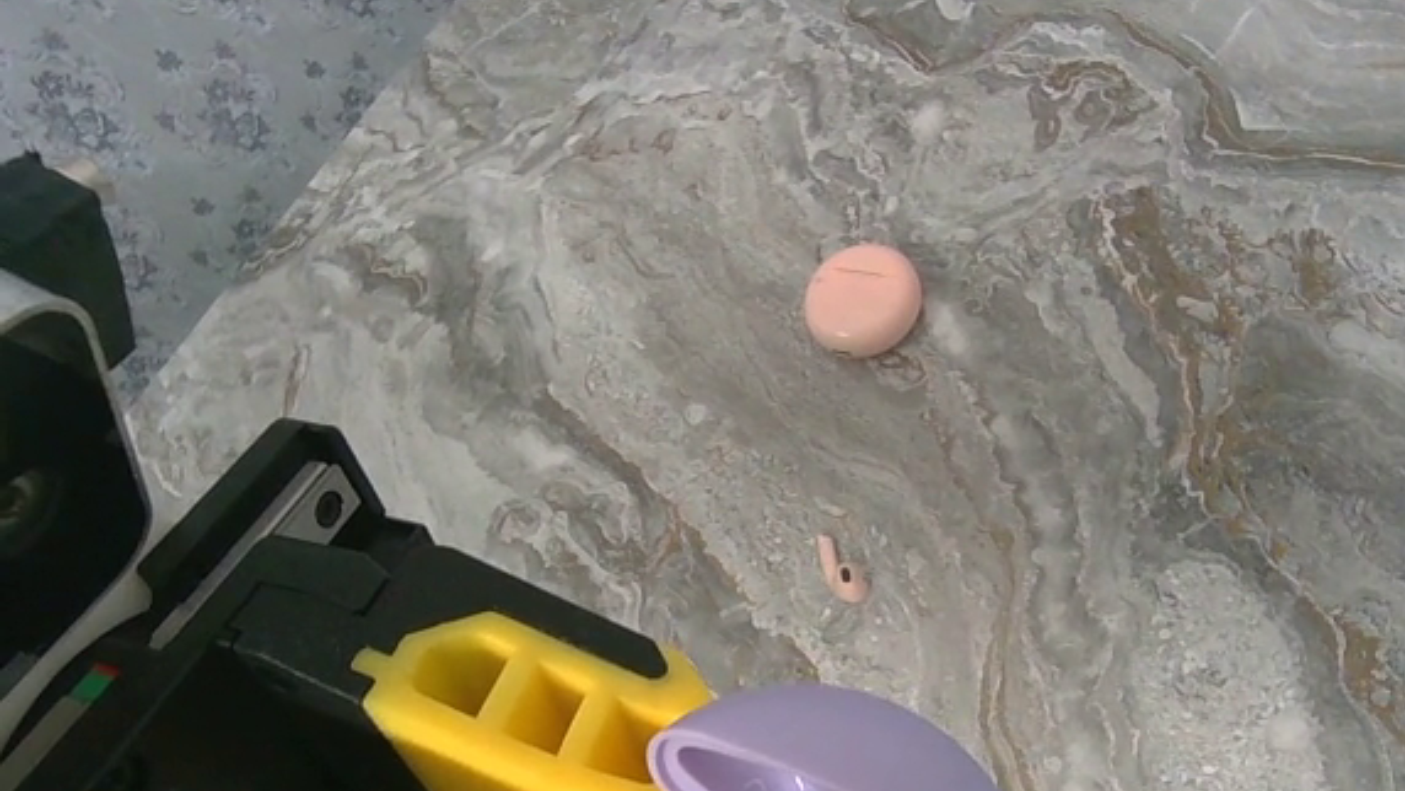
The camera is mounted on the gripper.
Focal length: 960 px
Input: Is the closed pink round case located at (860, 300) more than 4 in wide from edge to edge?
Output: No.
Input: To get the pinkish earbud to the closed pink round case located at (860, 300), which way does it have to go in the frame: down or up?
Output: Up.
